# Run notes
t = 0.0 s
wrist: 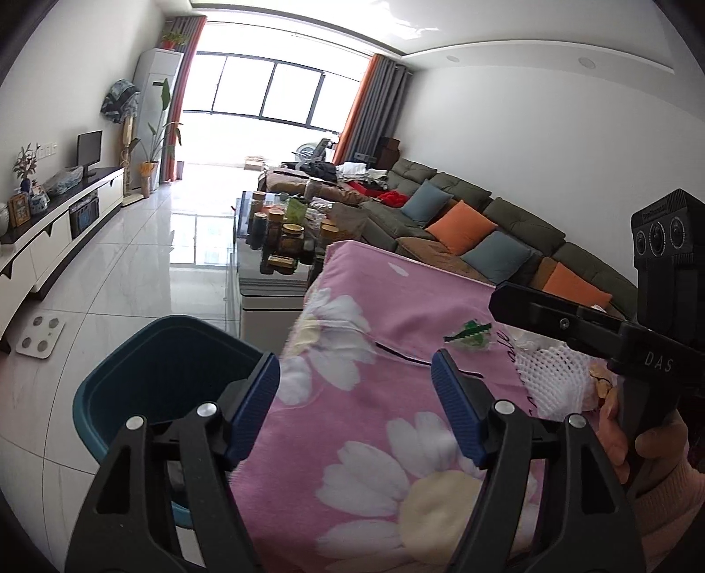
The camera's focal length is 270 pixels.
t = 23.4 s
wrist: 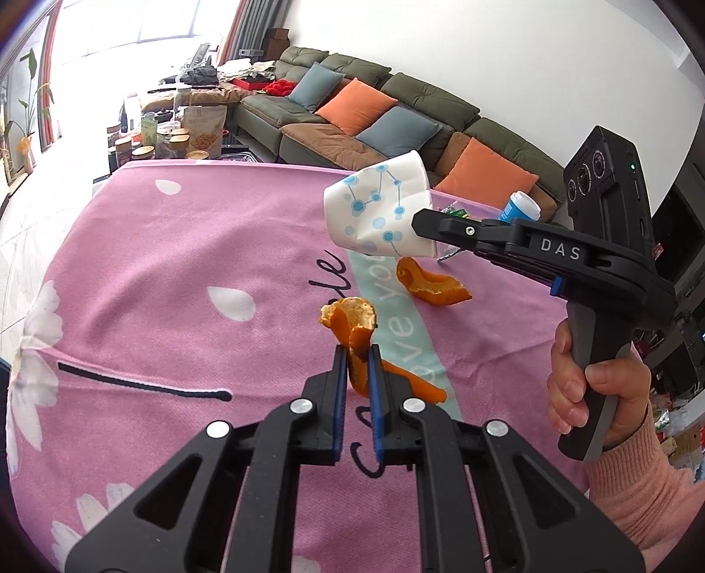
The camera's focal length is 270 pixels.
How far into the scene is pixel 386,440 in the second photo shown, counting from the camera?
7 centimetres

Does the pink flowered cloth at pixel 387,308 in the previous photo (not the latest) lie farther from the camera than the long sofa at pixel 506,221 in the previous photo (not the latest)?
no

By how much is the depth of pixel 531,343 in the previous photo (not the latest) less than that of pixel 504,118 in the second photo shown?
90 centimetres

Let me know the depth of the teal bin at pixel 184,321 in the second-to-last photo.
25 centimetres

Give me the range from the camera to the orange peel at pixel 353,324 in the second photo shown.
12 centimetres

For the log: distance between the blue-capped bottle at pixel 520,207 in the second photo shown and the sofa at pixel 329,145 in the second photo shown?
110 centimetres

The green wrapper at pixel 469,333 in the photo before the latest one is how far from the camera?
28 centimetres

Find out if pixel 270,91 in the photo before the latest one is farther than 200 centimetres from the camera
yes

